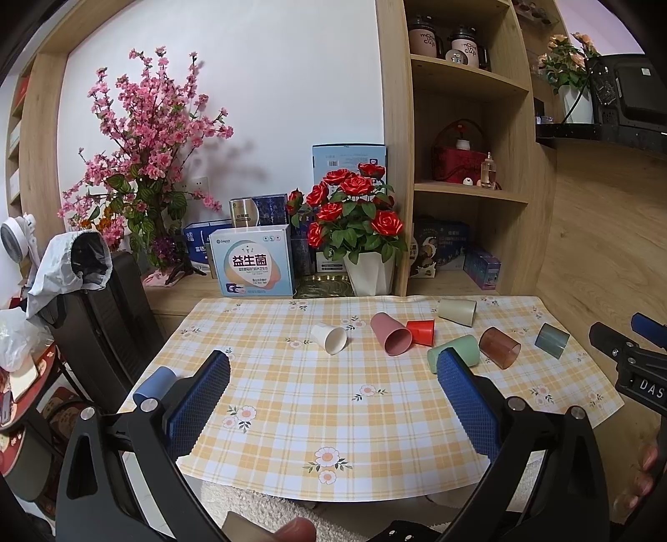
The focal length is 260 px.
If this photo were rotated 90 degrees counterclockwise, would the green cup at [466, 347] end up nearer the top or bottom? -> top
To set a cup at the far left of the pair in the image, next to which object should it go, the green cup at [466, 347] or the white cup at [332, 337]? -> the white cup
